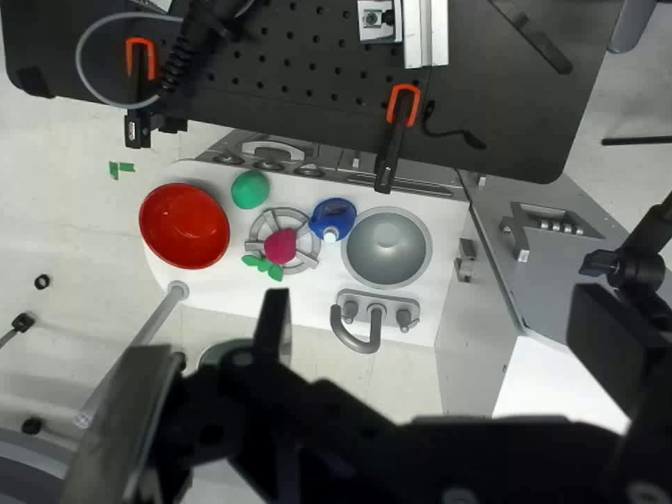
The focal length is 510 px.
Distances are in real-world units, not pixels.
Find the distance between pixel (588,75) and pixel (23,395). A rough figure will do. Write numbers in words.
Two hundred two centimetres.
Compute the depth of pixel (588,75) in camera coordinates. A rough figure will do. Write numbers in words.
Forty-nine centimetres.
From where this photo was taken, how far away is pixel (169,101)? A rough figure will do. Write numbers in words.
Fifty-six centimetres.
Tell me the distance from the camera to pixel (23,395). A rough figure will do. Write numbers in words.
One hundred eighty-three centimetres.
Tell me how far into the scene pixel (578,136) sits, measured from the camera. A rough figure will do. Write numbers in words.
One hundred twenty-six centimetres.
